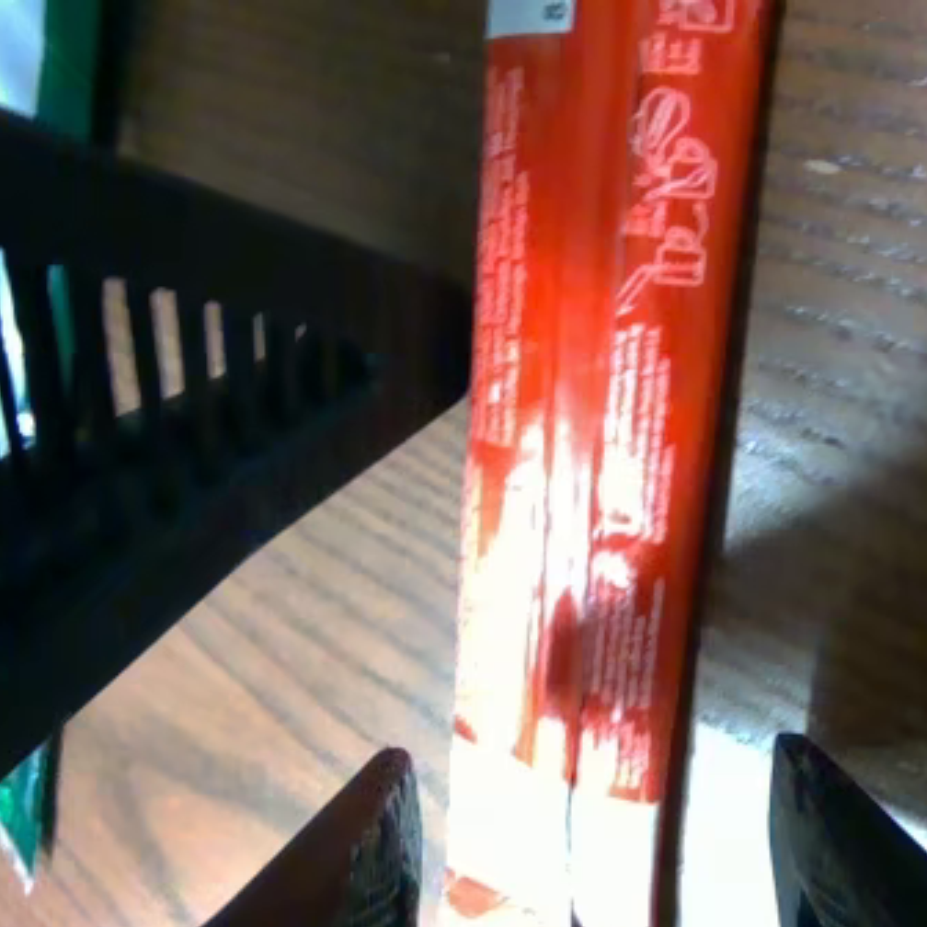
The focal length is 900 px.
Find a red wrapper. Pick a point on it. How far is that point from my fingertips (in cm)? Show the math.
Where the fingertips would meet: at (572, 821), depth ≈ 9.5 cm
Red wrapper: at (611, 415), depth ≈ 9.5 cm
Ahead = object depth - fingertip depth = 9.5 - 9.5 = 0.0 cm
Right of the fingertips ≈ 0.4 cm
Down from the fingertips ≈ -4.3 cm
Total distance = √(ahead² + right² + down²) = √(0.0² + 0.4² + (-4.3)²) = 4.3 cm
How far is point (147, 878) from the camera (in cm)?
19.1
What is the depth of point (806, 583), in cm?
9.7
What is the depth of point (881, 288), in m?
0.087
